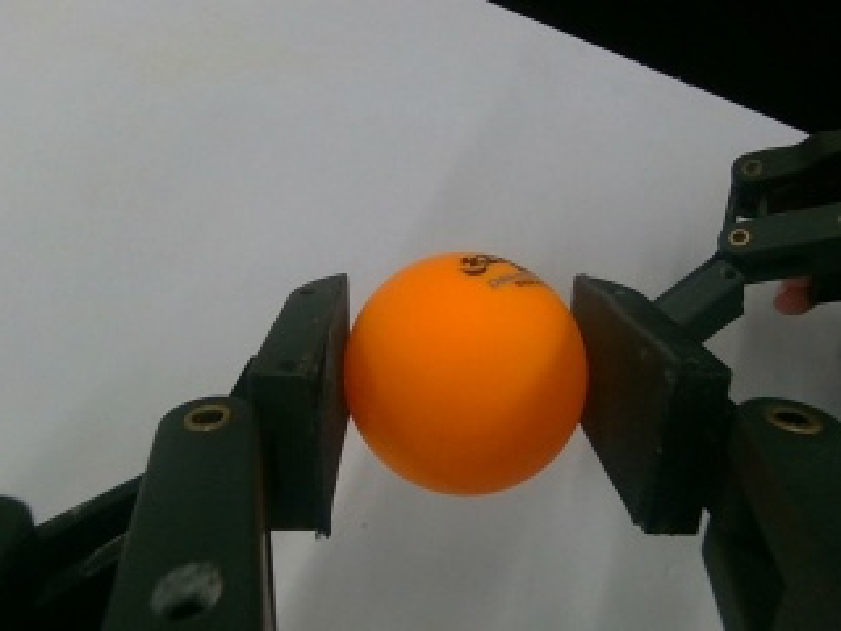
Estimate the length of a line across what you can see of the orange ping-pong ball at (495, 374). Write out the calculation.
Actual size ≈ 3.8 cm
Endpoints: (345, 374), (587, 374)
Apparent size = 587 − 345 = 242 px
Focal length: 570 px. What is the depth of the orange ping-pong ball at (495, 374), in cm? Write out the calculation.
Distance = focal length × actual size ÷ apparent size = 570 × 3.8 ÷ 242 = 9.0 cm
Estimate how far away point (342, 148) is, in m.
0.224
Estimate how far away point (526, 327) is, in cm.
8.4
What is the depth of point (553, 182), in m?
0.237
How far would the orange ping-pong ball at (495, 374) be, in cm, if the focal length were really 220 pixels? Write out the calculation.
Distance = focal length × actual size ÷ apparent size = 220 × 3.8 ÷ 242 = 3.5 cm
